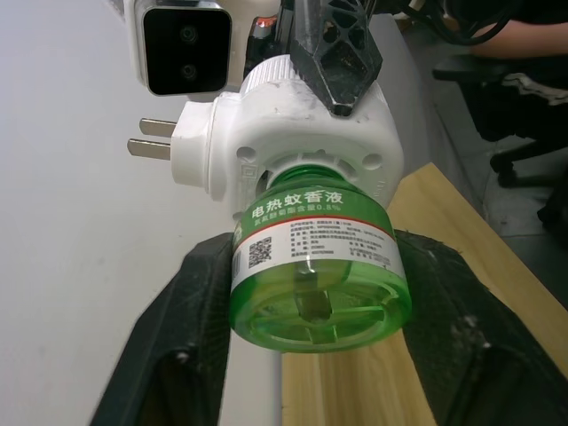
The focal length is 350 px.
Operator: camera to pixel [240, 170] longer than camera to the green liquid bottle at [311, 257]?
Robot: Yes
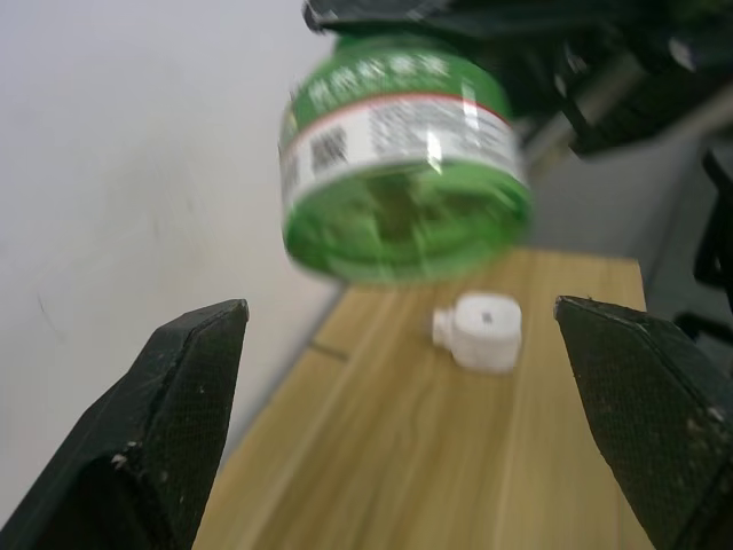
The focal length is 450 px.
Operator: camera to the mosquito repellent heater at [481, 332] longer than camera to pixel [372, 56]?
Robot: Yes
